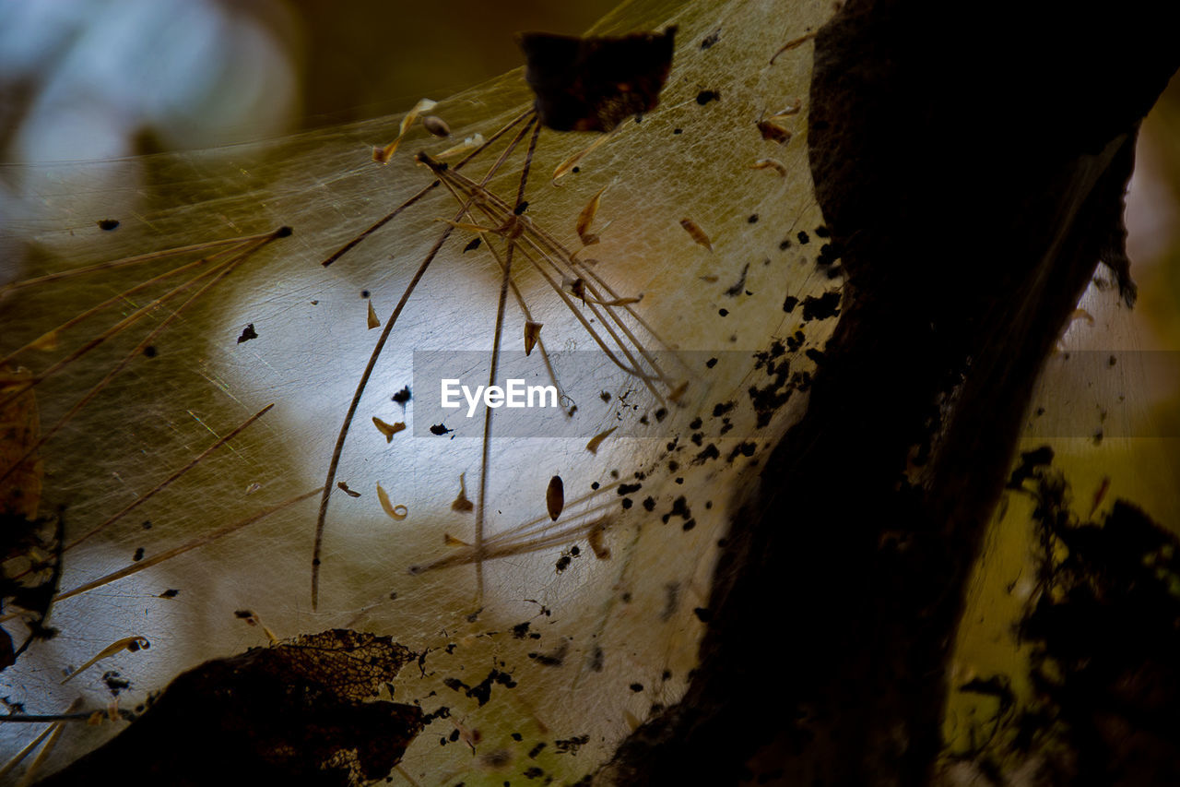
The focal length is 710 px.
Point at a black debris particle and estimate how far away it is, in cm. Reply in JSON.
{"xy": [595, 77], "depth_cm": 9.4}
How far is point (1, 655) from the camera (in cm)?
10.9
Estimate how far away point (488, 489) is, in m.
0.117
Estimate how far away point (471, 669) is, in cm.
11.6
